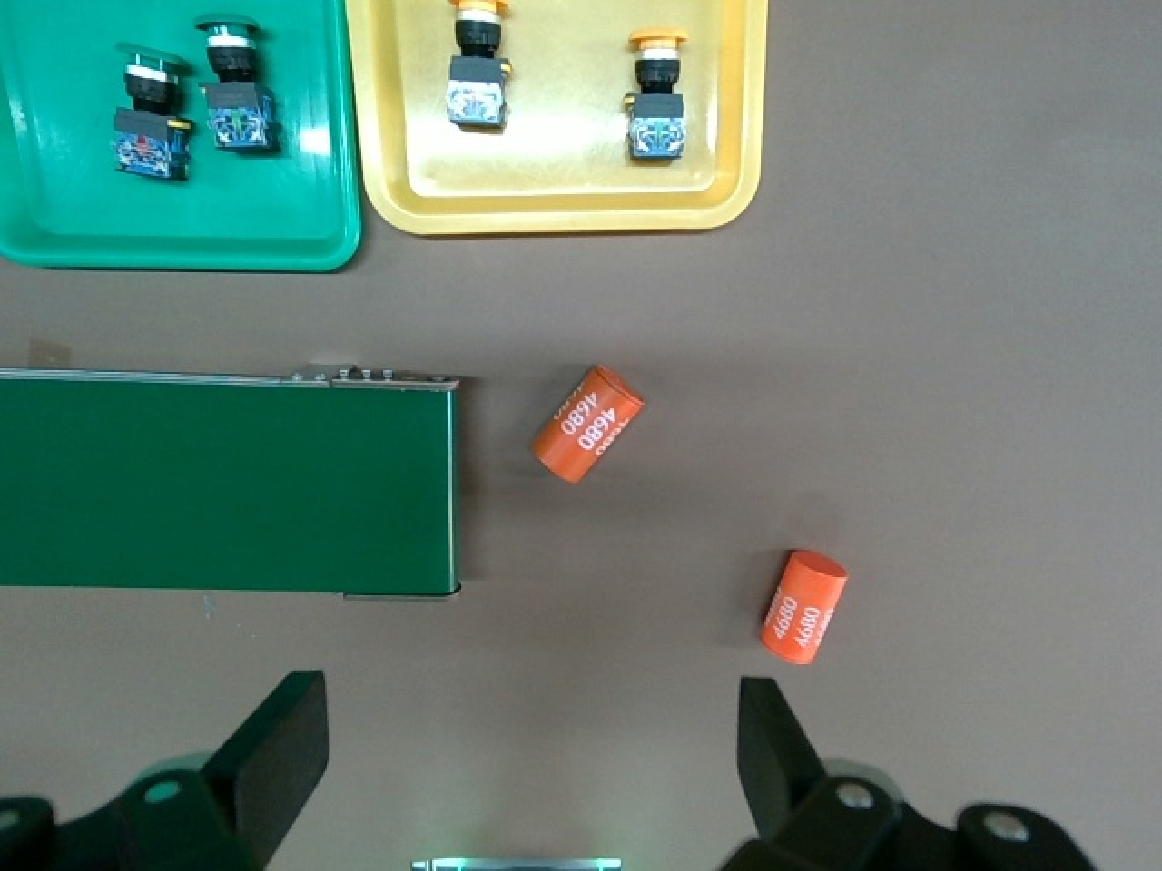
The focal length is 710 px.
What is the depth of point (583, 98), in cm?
48.1
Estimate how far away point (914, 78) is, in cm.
48.3
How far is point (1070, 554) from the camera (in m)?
0.590
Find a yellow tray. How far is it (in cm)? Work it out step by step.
Pixel: (558, 173)
Edges: (358, 117), (761, 117)
Apparent size = 761 - 358 = 403 px
Actual size ~ 26.5 cm
Distance from the camera = focal length * actual size / apparent size = 710 * 26.5 / 403 = 46.7 cm
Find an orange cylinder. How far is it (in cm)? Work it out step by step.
Pixel: (603, 403)
Edges: (549, 469), (623, 379)
Apparent size = sqrt((623 - 549)**2 + (469 - 379)**2) = 117 px
Actual size ~ 8.5 cm
Distance from the camera = focal length * actual size / apparent size = 710 * 8.5 / 117 = 51.6 cm
